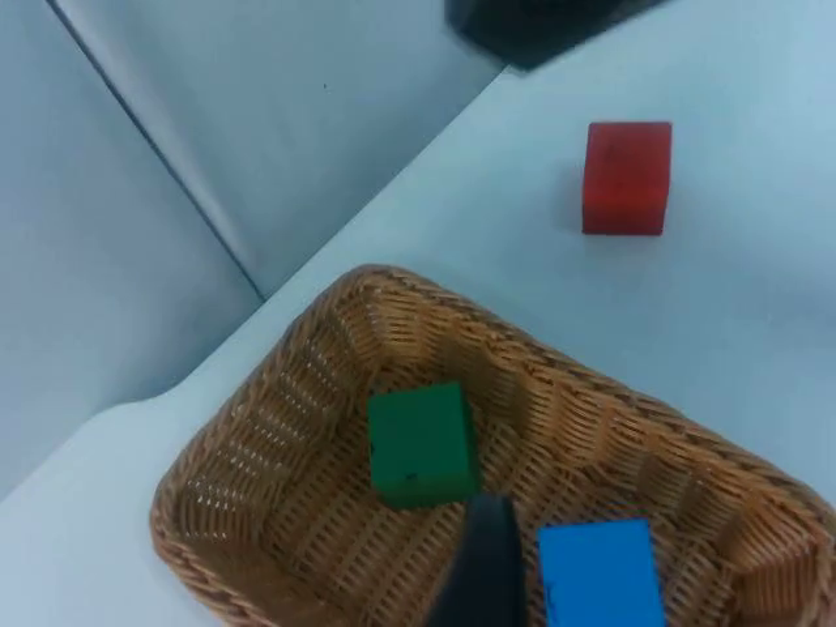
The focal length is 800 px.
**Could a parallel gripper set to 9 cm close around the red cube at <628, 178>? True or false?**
true

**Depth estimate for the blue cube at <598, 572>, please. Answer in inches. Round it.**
14 in

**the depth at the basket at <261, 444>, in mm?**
442 mm

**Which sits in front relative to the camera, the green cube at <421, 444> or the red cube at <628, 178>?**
the green cube

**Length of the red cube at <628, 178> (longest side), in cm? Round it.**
7 cm

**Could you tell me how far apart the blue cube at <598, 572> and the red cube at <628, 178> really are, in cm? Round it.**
23 cm

